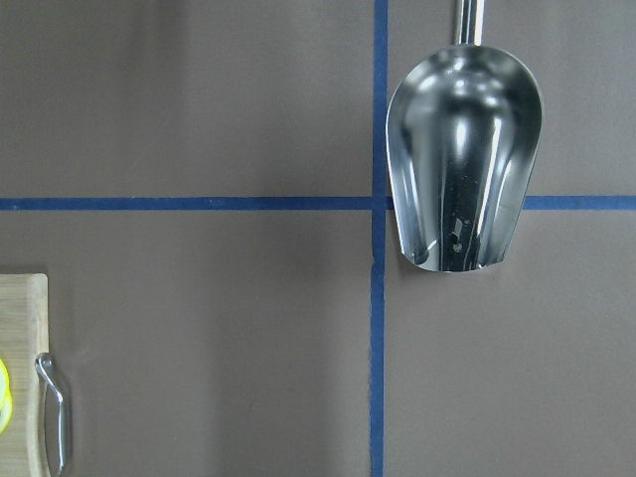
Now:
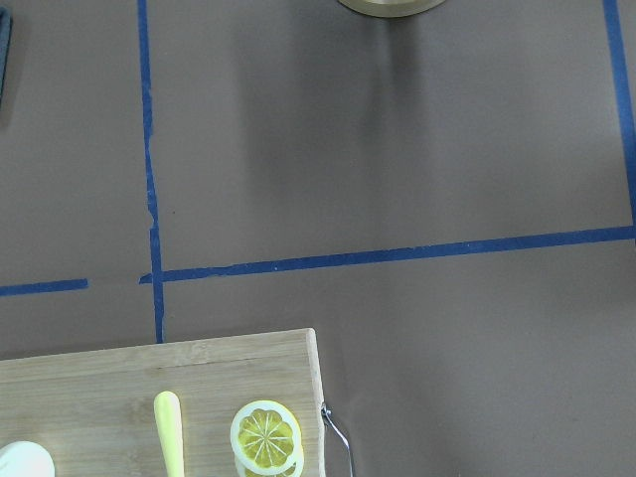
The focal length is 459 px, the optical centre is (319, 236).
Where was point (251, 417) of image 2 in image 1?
out of view
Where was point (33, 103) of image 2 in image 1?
out of view
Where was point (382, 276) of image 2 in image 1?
[121, 225]
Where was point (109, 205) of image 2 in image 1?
out of view
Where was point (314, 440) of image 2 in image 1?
[24, 391]
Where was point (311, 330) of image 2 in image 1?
[40, 275]
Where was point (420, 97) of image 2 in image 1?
[182, 38]
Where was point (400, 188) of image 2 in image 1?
[151, 133]
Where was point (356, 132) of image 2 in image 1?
[113, 68]
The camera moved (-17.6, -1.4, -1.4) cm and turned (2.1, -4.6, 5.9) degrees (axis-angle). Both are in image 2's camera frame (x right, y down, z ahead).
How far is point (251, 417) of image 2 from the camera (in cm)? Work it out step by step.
Same point in image 1: out of view, so can't triangulate
Depth by eye ≈ 37.4 cm
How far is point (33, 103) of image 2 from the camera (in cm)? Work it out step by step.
Same point in image 1: out of view, so can't triangulate
Depth by eye ≈ 45.6 cm
